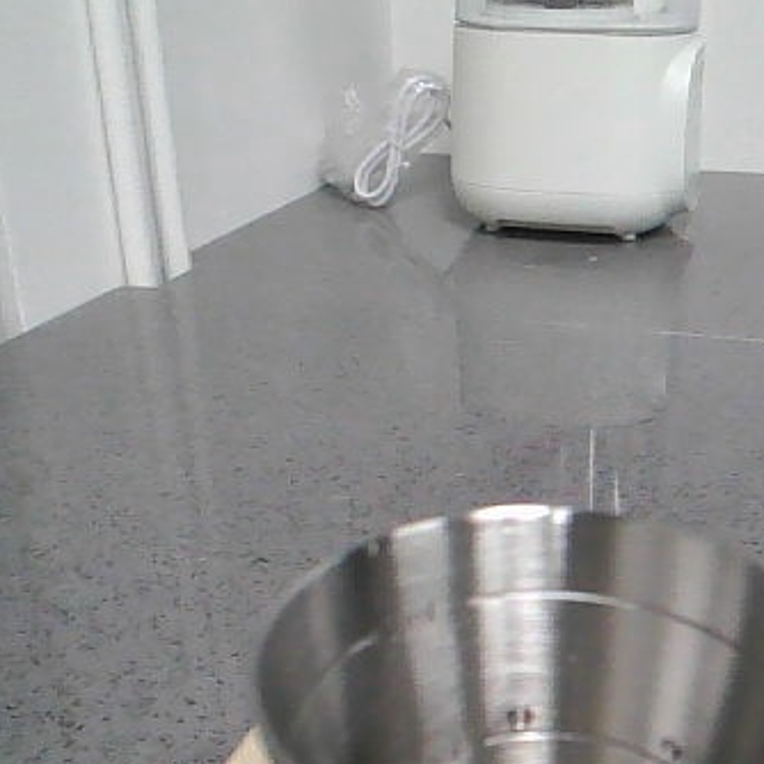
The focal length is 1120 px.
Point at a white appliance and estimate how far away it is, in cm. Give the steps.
Position in the image: (575, 104)
Endpoints: (451, 114), (698, 114)
Apparent size = 698 - 451 = 247 px
True size ~ 20.8 cm
Distance = focal length * true size / apparent size = 1120 * 20.8 / 247 = 94.3 cm
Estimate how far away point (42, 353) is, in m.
0.678
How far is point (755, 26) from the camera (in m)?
1.204
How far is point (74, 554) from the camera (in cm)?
46.3
